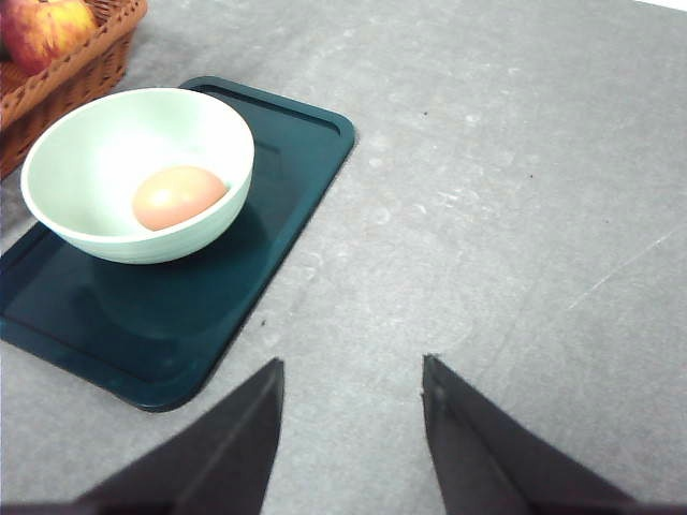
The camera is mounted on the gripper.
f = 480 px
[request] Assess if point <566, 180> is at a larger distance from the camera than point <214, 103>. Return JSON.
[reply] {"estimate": true}
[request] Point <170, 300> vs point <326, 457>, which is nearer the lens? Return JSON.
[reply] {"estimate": "point <326, 457>"}
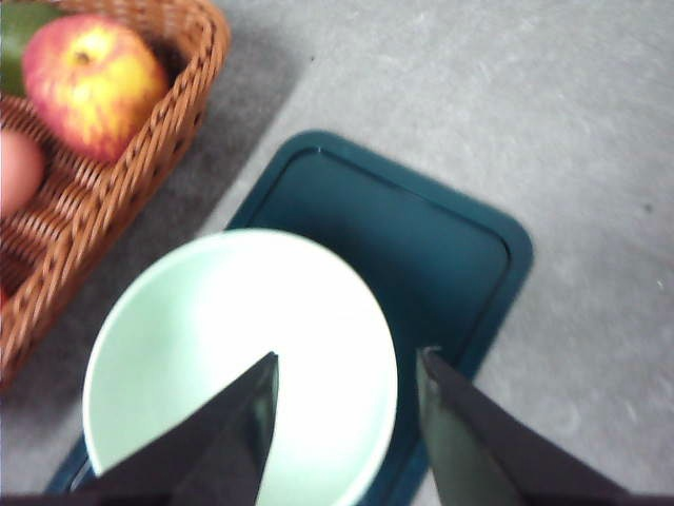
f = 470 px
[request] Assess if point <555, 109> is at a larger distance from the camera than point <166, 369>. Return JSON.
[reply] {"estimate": true}
